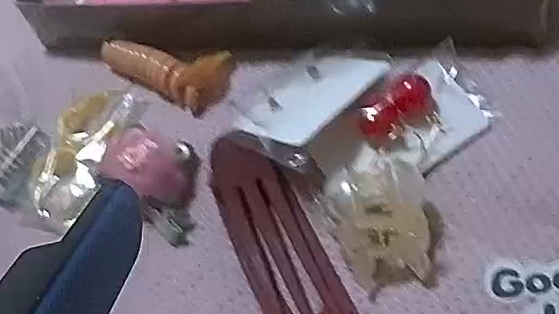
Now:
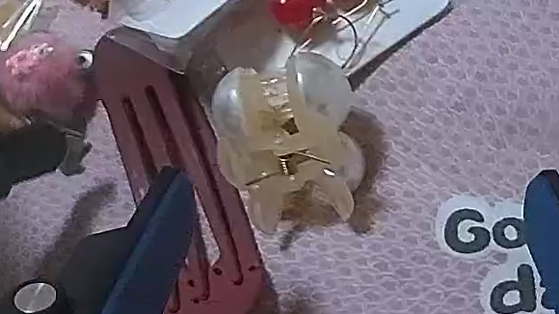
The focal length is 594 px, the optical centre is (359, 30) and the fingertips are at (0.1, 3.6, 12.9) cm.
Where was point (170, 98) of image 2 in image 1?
[274, 187]
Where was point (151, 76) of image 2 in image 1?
[261, 170]
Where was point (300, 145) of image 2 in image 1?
[394, 224]
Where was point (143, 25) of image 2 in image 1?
[256, 131]
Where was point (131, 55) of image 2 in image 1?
[246, 153]
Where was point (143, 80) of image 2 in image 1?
[253, 173]
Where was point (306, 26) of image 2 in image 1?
[383, 137]
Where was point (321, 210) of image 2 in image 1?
[399, 271]
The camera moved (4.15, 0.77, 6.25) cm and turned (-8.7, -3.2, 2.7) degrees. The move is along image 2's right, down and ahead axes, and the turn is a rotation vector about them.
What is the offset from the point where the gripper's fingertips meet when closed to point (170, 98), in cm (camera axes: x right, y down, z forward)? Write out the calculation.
In image 1: (274, 187)
Lens distortion: small
Without the rotation = (274, 187) rotated by (8.7, 3.2, -2.7) degrees = (315, 96)
Parallax in x = 315 - 170 = 145 px
Pixels from centre = 315 - 359 = -44 px
Depth = (focal length * move right - pixels from centre * move ahead) / parallax = (594 * 4.15 - (-44) * 6.25) / 145 = (2465.1 - (-275)) / 145 = 2740.1 / 145 = 18.9 cm
Right of the camera: about -6.3 cm
Down from the camera: about 2.3 cm
From the fingertips = (right, down, depth) - fingertips = (-6.3, 2.3, 18.9) - (0.1, 3.6, 12.9) = (-6.4, -1.3, 6.0) cm
Between the fingers? no
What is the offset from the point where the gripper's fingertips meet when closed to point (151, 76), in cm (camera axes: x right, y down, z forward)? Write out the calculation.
In image 1: (261, 170)
Lens distortion: small
Without the rotation = (261, 170) rotated by (8.7, 3.2, -2.7) degrees = (301, 80)
Parallax in x = 301 - 151 = 150 px
Pixels from centre = 301 - 359 = -58 px
Depth = (focal length * move right - pixels from centre * move ahead) / parallax = (594 * 4.15 - (-58) * 6.25) / 150 = (2465.1 - (-362.5)) / 150 = 2827.6 / 150 = 18.9 cm
Right of the camera: about -6.9 cm
Down from the camera: about 1.5 cm
From the fingertips = (right, down, depth) - fingertips = (-6.9, 1.5, 18.9) - (0.1, 3.6, 12.9) = (-7.0, -2.1, 6.0) cm
Between the fingers? no
